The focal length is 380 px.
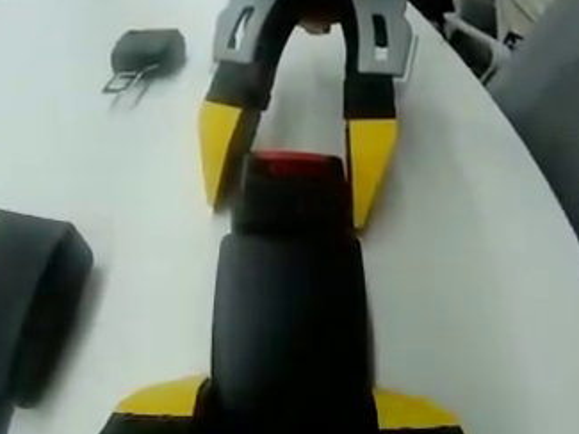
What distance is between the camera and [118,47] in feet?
0.842

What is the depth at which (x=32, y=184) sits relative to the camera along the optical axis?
186 mm

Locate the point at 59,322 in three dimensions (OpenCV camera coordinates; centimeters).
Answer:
(-9.1, 4.3, 12.7)

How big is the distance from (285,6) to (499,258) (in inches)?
6.91

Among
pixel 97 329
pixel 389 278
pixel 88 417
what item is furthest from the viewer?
pixel 389 278

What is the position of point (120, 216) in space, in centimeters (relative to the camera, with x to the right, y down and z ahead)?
(-8.4, 0.0, 17.5)

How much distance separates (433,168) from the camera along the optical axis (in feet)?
0.712

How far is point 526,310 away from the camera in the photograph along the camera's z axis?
15.5 cm

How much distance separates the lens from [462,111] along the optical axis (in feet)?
0.877

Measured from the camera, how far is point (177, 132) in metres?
0.221

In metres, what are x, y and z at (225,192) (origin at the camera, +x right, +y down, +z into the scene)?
(-0.032, -0.012, 0.185)

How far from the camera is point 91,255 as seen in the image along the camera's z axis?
15.2 centimetres

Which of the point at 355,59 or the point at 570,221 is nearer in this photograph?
the point at 355,59

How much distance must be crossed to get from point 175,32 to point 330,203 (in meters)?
0.209

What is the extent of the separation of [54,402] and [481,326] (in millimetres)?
181

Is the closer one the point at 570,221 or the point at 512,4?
the point at 570,221

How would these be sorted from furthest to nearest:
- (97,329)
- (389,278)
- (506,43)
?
(506,43) → (389,278) → (97,329)

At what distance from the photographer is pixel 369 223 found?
0.184m

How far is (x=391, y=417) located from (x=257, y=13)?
7.34 inches

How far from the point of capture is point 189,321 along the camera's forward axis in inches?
5.65

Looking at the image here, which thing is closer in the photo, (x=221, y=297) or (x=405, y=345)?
(x=221, y=297)

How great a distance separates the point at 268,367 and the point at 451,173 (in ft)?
0.554
